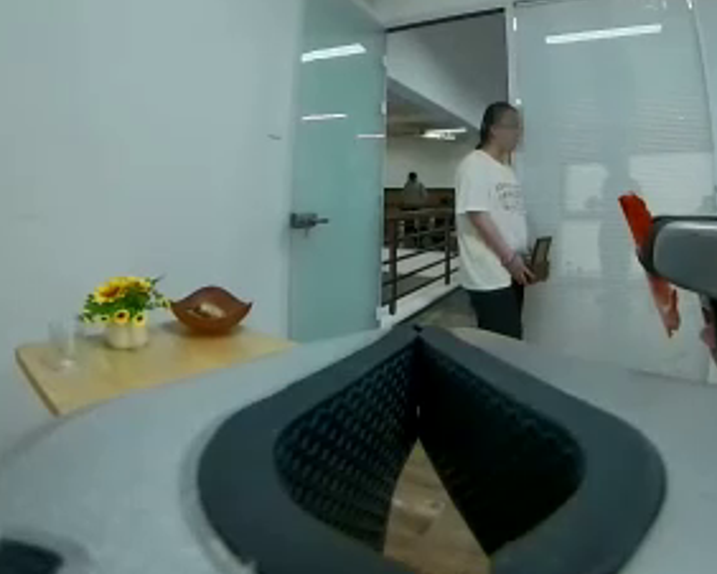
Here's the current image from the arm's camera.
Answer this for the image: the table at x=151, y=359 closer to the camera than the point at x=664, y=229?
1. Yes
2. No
2
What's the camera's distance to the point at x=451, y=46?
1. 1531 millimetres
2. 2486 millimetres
2
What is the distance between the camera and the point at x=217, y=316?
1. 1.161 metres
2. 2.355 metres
1
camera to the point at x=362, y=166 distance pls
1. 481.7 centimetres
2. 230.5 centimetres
2
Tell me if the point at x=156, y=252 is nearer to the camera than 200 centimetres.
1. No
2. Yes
2
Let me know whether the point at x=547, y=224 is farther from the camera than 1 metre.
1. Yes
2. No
1
